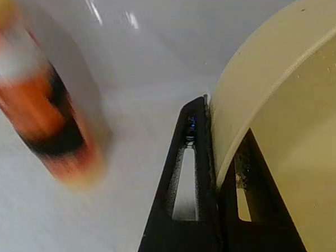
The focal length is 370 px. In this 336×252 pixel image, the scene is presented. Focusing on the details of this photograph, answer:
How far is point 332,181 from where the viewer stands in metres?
0.183

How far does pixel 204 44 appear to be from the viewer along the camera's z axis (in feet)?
1.314

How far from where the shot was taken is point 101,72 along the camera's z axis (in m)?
0.419

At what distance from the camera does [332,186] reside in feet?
0.599

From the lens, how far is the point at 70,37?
1.286ft

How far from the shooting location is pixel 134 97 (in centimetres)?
43.8

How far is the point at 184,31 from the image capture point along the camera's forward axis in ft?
1.295

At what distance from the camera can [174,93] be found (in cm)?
44.2
